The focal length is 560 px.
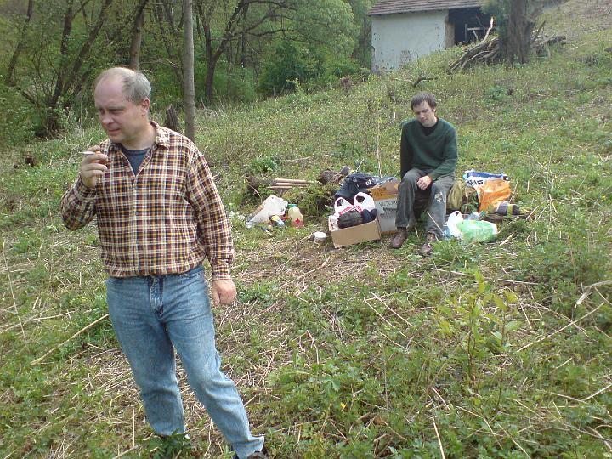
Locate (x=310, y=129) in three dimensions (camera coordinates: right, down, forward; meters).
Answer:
(0.09, -2.00, 11.26)

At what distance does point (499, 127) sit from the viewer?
9336mm

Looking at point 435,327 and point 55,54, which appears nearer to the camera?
point 435,327

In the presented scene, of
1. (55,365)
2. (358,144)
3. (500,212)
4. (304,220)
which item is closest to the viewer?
(55,365)

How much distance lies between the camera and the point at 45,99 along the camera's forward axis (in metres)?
16.4

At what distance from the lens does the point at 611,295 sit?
12.7 ft

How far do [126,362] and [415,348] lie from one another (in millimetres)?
2165

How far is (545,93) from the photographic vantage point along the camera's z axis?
34.9 ft

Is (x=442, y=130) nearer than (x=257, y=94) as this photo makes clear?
Yes

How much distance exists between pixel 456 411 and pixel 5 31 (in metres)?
18.0

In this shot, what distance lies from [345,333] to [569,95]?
27.2ft

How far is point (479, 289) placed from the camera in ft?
9.50

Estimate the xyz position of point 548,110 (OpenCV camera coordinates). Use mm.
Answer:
(4115, -2011, 9523)

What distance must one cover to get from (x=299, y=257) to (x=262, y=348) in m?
1.73

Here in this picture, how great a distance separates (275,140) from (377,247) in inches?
210

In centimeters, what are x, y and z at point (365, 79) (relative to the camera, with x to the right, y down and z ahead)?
(216, -549, 2055)

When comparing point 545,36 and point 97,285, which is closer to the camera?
point 97,285

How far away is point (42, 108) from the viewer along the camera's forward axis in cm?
1619

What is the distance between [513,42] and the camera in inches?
525

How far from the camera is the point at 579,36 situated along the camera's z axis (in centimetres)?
1524

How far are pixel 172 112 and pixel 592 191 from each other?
624 cm

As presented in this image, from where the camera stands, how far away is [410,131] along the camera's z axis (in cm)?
591

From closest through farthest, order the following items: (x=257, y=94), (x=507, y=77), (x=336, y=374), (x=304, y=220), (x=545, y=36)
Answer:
(x=336, y=374)
(x=304, y=220)
(x=507, y=77)
(x=545, y=36)
(x=257, y=94)
